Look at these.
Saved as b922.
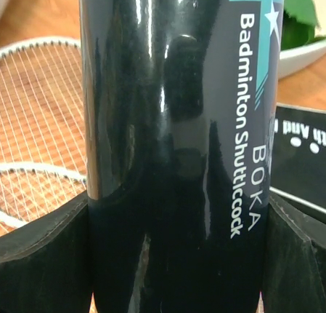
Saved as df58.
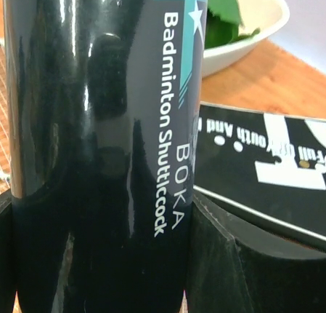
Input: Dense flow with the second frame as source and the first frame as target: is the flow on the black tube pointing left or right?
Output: Right
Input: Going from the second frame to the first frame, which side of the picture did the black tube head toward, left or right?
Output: Right
